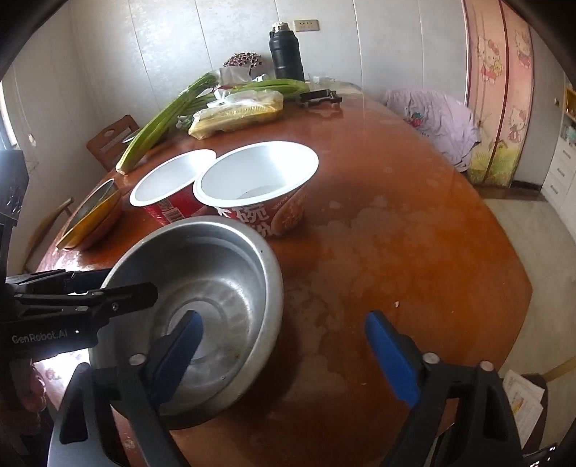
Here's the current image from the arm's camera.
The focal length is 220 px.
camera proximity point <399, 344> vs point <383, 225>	point <399, 344>
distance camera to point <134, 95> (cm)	93.2
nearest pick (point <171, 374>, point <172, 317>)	point <171, 374>
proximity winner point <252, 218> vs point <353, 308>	point <353, 308>
